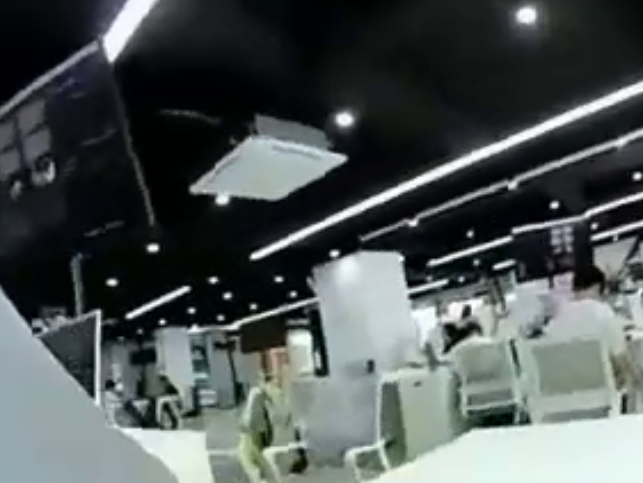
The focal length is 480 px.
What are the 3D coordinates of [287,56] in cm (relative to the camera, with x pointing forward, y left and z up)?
(292.7, 17.3, 119.0)

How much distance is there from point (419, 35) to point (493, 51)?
645mm

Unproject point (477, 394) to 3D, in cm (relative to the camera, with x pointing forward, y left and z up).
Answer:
(346.4, -124.5, -112.5)

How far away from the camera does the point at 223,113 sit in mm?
3370

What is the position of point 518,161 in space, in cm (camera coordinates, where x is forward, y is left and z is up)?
(519.1, -229.1, 95.7)

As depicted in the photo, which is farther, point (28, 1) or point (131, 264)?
point (131, 264)

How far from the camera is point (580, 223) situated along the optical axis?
9.436 feet

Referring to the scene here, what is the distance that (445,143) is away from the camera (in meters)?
4.405

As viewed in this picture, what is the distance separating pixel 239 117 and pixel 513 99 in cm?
232.0

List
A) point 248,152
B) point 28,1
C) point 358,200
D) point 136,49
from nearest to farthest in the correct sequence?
point 28,1, point 136,49, point 248,152, point 358,200

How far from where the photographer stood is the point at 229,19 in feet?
8.227

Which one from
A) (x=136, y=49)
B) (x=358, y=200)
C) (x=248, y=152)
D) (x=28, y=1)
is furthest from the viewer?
(x=358, y=200)

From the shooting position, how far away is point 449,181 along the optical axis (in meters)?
5.333

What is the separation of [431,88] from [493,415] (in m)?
2.519

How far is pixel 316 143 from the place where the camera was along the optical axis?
3588 mm

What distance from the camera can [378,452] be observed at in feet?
7.194

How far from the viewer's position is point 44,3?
1984mm

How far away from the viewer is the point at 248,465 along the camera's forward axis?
231.2cm

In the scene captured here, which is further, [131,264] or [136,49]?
[131,264]

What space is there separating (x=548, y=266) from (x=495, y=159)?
239.5cm

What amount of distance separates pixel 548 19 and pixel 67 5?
9.787 feet

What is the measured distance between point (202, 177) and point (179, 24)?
4.481 ft

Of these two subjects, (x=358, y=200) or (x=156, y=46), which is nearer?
(x=156, y=46)
